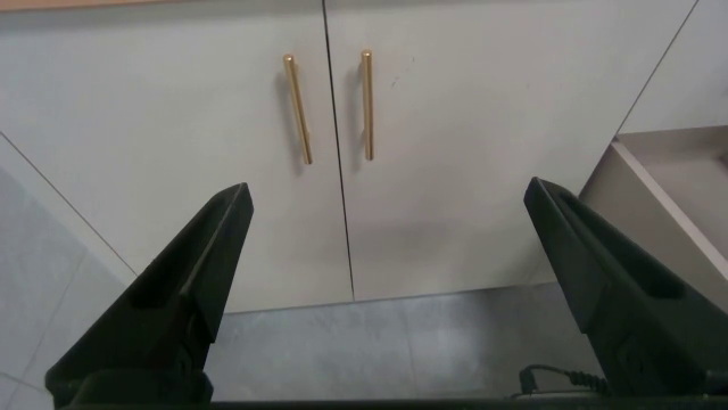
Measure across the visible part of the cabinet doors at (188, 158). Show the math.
Physical span ≈ 35.8 cm
Endpoints: (37, 168), (334, 149)
Apparent span = √((334 - 37)² + (168 - 149)²) = 298 px
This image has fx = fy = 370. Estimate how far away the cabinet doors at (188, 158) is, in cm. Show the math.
Depth = focal length · physical span / apparent span = 370 · 35.8 / 298 = 44.4 cm
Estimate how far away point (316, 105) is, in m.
0.411
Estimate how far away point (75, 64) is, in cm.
34.9
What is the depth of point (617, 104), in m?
0.465
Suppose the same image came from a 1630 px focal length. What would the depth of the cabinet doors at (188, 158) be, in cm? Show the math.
Depth = focal length · physical span / apparent span = 1630 · 35.8 / 298 = 195.8 cm
